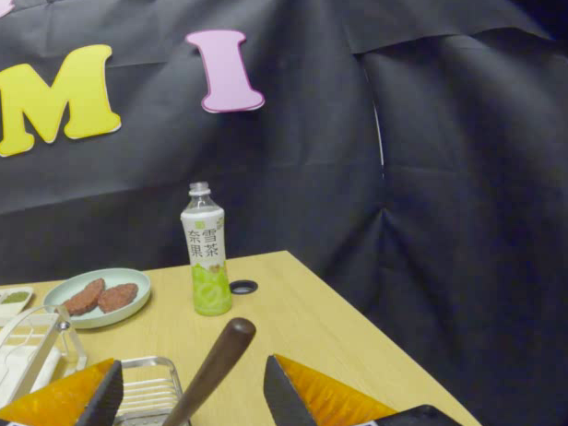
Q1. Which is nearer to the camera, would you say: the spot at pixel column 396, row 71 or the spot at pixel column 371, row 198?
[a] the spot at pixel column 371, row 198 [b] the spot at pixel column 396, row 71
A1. [b]

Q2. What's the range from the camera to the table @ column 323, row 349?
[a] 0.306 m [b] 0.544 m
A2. [a]

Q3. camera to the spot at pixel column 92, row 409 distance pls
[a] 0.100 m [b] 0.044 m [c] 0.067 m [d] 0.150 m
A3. [c]

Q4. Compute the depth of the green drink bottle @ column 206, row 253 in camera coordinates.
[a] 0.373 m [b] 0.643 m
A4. [a]

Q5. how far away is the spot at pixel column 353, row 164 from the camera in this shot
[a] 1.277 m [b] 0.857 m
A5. [b]

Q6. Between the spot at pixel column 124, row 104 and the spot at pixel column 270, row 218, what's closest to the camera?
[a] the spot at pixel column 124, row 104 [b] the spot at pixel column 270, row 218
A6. [a]

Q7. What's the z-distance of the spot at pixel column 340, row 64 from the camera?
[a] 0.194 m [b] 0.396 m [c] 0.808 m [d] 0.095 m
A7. [c]

